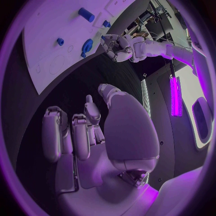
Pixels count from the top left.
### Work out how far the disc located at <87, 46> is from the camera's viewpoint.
20.5 cm

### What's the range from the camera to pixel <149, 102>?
199.3 cm

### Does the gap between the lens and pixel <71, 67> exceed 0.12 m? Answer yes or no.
yes

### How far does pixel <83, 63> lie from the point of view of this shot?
36.5 cm

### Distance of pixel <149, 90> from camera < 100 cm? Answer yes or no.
no

